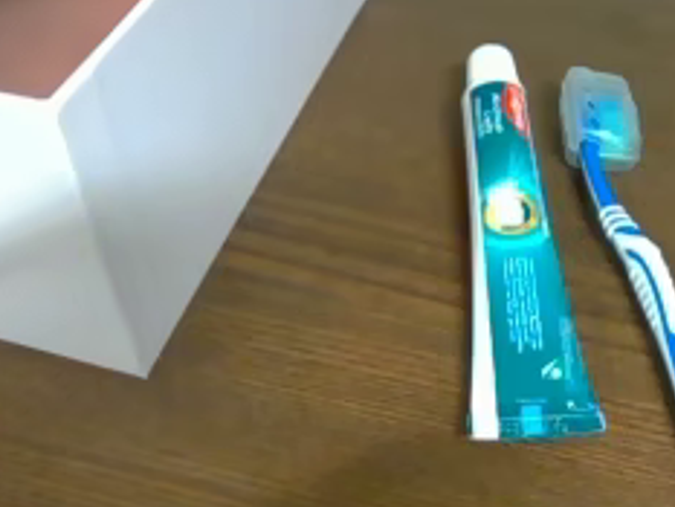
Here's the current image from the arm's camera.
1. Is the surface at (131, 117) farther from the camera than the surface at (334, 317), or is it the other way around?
the surface at (334, 317)
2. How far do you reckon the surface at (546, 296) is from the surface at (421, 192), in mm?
about 66 millimetres
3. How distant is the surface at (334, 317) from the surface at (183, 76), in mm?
about 78 millimetres
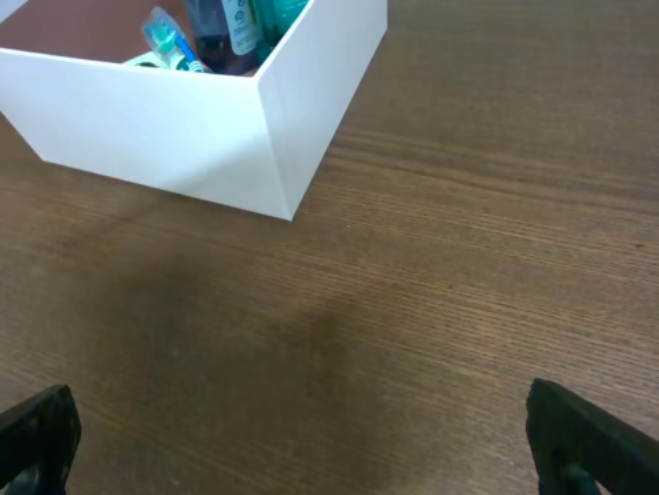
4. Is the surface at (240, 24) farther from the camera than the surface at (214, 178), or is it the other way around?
the surface at (240, 24)
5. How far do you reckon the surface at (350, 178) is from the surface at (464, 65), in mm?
about 124 millimetres
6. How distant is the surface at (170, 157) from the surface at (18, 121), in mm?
about 116 millimetres
